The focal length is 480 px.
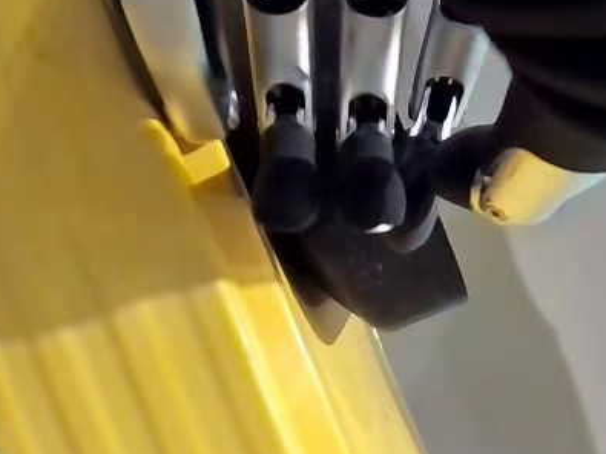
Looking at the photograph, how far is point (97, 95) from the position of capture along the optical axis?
0.225 feet

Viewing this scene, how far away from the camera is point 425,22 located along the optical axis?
10.6 cm

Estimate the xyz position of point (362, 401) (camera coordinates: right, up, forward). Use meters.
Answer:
(0.020, -0.059, 0.157)

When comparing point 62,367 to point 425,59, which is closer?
point 62,367

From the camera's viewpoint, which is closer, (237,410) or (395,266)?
(237,410)

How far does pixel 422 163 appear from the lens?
110mm

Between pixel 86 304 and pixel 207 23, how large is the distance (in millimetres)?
42

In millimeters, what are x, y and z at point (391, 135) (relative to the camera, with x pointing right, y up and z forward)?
(20, 20, 106)

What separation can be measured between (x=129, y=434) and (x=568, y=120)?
70 mm

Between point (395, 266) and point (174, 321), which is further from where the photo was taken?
point (395, 266)

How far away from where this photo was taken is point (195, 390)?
6.4cm

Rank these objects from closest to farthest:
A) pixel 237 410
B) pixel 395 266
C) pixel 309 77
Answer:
1. pixel 237 410
2. pixel 309 77
3. pixel 395 266

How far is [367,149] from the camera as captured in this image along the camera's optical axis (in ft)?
0.33

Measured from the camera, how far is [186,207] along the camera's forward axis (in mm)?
67

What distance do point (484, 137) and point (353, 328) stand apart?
0.12 metres

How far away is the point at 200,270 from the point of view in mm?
65

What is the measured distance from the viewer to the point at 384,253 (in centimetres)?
14.1

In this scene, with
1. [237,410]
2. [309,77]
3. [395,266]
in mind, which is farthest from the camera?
[395,266]

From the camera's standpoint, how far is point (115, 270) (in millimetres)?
65

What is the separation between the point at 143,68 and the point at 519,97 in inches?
2.04

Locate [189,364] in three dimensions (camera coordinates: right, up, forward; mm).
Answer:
(-16, -19, 65)

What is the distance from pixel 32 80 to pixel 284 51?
3.9 cm

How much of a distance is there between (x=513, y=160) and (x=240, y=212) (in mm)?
44
